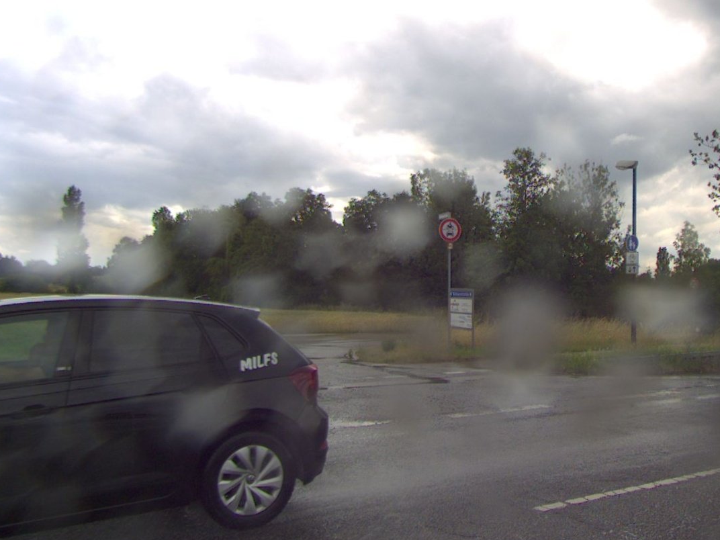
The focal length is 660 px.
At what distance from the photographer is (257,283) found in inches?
2830

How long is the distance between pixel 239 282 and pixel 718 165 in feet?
178

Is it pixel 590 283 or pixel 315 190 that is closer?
pixel 590 283

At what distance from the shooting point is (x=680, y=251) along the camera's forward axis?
42602 mm

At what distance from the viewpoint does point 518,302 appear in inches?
1515

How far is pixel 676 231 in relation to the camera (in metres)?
43.7

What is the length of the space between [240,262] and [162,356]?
238 feet

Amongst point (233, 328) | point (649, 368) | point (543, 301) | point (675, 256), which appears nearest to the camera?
point (233, 328)

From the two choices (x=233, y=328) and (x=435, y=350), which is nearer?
(x=233, y=328)

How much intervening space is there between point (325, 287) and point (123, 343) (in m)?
61.6

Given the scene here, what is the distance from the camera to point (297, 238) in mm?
63152

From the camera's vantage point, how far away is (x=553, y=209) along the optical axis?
140 feet

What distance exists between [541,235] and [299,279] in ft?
99.7

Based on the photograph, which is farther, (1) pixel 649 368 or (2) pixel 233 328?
(1) pixel 649 368

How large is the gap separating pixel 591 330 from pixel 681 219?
2348 cm

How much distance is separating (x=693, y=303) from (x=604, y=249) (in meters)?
7.25

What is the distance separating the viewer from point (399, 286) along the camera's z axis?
53.3 metres

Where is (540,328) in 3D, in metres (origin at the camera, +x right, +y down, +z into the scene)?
(6.78, 2.10, 24.27)

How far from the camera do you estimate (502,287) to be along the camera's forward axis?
43382mm

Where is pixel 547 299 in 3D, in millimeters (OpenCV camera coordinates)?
(11496, 1719, 39503)

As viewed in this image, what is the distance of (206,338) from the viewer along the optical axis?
18.2ft

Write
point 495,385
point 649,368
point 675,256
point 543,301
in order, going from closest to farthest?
point 495,385 → point 649,368 → point 543,301 → point 675,256

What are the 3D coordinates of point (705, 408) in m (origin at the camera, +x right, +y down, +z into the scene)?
(4.21, 1.61, 7.66)
